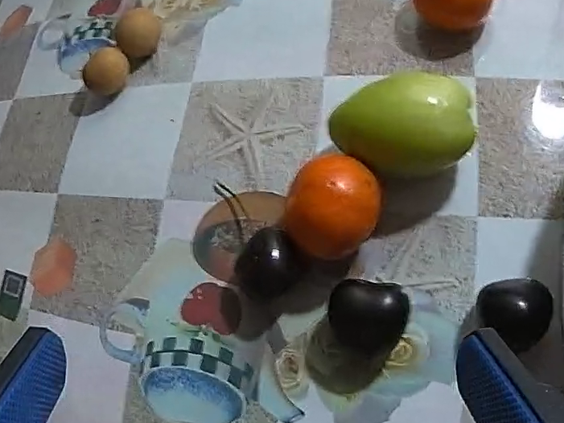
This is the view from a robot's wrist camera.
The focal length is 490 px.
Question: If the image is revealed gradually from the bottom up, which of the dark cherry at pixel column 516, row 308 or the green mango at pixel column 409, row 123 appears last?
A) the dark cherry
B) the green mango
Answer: B) the green mango

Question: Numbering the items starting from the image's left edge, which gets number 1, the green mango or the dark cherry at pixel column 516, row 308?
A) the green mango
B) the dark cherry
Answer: A) the green mango

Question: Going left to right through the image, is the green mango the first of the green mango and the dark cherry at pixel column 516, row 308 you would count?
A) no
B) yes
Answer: B) yes

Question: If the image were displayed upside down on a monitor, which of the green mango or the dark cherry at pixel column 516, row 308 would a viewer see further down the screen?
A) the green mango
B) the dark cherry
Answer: A) the green mango

